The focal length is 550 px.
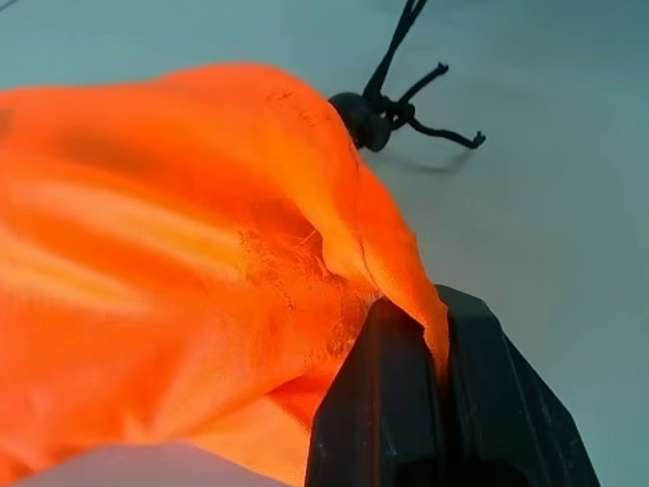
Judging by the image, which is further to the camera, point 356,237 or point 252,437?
point 252,437

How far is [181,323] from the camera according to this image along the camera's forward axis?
126 millimetres

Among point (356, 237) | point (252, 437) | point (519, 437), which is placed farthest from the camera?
point (252, 437)

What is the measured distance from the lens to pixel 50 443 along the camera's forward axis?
5.42 inches

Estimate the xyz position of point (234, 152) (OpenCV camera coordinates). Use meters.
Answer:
(-0.019, -0.020, 0.122)

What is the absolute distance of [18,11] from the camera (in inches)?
11.94

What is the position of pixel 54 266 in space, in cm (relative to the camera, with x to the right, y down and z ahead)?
(-6.6, 0.6, 13.8)

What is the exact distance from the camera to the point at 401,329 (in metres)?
0.074

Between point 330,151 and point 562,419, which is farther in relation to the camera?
point 330,151

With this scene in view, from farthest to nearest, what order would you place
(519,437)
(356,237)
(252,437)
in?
(252,437) > (356,237) > (519,437)

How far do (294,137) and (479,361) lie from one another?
0.061m

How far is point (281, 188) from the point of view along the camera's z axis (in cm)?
11.6

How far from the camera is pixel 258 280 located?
4.60 inches

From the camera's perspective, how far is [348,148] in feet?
0.322

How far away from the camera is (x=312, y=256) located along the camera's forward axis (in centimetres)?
11.2

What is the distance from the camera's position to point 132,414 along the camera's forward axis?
0.132 m

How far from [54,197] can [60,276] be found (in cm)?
1.9

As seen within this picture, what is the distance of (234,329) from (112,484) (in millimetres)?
50

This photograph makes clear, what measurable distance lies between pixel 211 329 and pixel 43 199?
0.184 feet

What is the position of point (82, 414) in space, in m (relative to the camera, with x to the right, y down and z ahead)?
(-0.059, 0.042, 0.136)

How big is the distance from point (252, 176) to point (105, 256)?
0.042 metres

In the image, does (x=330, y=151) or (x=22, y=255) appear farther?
(x=22, y=255)
